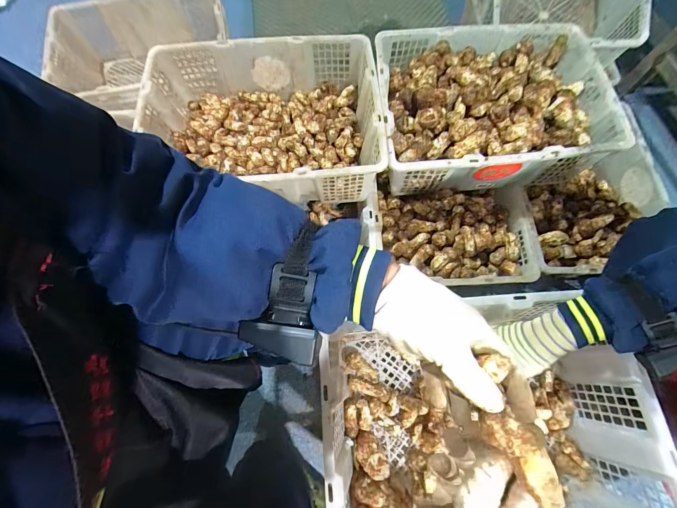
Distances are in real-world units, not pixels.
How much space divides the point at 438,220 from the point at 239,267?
1.845ft

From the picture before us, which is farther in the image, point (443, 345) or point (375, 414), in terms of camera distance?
point (375, 414)

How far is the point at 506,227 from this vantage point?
0.724m

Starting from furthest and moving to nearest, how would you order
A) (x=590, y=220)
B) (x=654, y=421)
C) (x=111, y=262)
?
(x=590, y=220), (x=654, y=421), (x=111, y=262)

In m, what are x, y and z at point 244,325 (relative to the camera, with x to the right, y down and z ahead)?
(-0.082, 0.063, 0.274)

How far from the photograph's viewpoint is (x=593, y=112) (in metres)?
0.614

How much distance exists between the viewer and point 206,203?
0.247 metres

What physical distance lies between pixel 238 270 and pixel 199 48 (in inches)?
24.65

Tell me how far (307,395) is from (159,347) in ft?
1.590

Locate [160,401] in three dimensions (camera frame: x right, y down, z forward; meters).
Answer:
(-0.194, 0.161, 0.347)

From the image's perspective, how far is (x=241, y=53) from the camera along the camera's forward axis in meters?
0.659

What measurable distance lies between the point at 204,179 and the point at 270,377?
0.603 meters

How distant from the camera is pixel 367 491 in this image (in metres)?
0.495

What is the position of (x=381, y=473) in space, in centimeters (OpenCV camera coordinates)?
(7.2, 36.6, 52.3)

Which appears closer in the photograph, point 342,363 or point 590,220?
point 342,363

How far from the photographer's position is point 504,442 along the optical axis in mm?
230

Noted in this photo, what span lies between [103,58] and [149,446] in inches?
42.91

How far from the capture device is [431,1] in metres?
0.988

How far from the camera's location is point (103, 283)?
244 millimetres

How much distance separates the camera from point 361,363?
1.921ft

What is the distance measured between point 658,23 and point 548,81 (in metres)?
0.519

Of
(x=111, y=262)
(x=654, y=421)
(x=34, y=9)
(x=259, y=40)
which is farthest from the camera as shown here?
(x=34, y=9)

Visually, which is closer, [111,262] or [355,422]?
[111,262]
